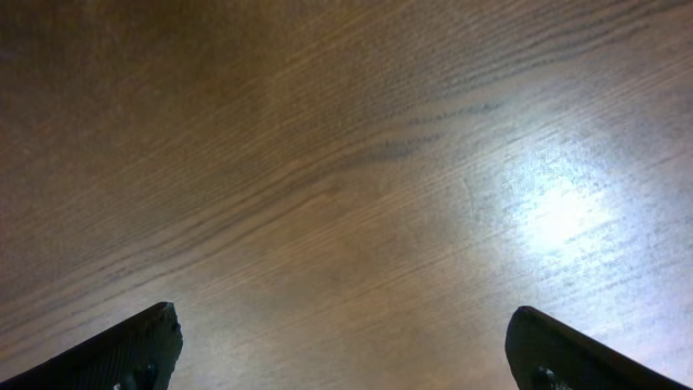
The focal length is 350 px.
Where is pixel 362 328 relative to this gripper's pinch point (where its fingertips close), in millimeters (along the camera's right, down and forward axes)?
(13, 60, 151)

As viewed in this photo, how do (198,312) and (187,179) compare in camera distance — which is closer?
(187,179)

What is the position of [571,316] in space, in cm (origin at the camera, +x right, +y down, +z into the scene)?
(16.1, 8.7, 24.6)

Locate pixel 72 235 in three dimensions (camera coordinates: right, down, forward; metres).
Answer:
(-0.166, 0.026, 0.213)

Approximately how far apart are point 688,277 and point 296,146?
0.27m

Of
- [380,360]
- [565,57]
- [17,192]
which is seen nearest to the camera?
[565,57]

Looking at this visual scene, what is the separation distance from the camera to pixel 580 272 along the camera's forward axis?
231mm

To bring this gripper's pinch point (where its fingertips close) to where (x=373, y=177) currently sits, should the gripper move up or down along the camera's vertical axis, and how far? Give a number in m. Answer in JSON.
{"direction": "up", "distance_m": 0.044}

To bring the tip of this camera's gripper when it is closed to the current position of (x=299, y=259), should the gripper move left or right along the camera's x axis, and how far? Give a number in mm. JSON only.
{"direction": "left", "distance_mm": 28}

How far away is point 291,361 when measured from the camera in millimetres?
257

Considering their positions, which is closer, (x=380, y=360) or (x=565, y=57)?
(x=565, y=57)

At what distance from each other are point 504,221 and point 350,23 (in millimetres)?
145

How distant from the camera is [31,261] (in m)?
0.22

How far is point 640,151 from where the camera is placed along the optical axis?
0.20 metres

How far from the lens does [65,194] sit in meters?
0.20

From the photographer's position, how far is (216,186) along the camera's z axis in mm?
202

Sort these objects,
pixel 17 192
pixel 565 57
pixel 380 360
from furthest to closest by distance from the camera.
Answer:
pixel 380 360 → pixel 17 192 → pixel 565 57

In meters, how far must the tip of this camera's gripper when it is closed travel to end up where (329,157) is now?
0.12

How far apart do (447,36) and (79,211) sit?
229mm

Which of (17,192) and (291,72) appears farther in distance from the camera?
(17,192)

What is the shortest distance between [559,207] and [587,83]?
0.07 m

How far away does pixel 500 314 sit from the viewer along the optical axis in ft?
0.80

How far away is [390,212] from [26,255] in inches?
9.00

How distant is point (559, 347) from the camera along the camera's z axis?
7.4 cm

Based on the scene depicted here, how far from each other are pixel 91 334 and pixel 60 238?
0.08m

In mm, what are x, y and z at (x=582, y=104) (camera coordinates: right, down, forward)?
(128, -48, 186)

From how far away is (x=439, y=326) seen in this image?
24.7 centimetres
